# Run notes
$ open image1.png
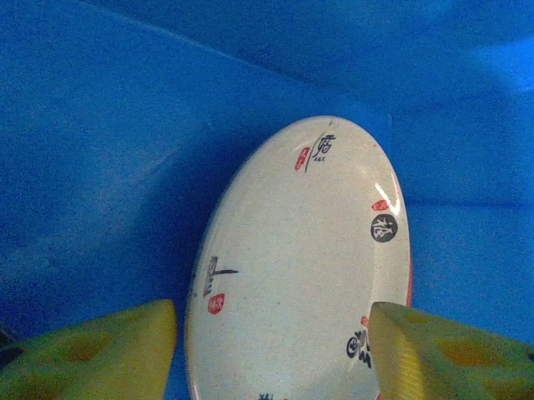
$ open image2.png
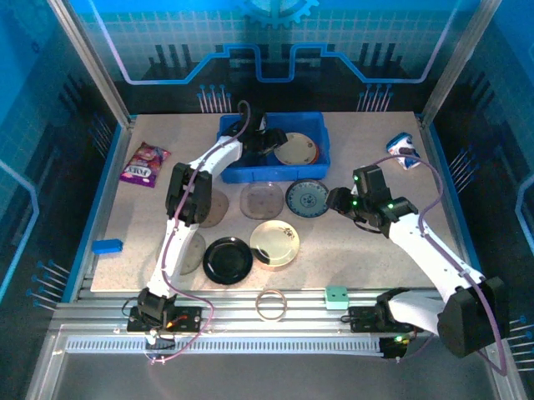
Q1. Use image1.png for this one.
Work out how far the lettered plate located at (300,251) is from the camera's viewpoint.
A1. The distance from the camera to the lettered plate located at (300,251) is 15.1cm.

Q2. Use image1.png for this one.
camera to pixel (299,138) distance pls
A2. Pixel (299,138) has a depth from the camera of 12.5cm.

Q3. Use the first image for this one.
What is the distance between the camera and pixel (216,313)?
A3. The depth of pixel (216,313) is 11.6cm.

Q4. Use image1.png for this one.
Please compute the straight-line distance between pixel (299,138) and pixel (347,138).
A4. From pixel (299,138) to pixel (347,138) it is 3.3cm.

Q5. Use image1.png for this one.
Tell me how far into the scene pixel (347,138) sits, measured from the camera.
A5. The range from the camera to pixel (347,138) is 14.7cm.

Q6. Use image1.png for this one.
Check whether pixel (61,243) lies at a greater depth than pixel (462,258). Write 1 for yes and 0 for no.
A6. 0

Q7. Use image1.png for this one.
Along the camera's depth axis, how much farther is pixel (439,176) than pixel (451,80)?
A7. Measured from the camera, pixel (439,176) sits behind pixel (451,80) by 3.5cm.

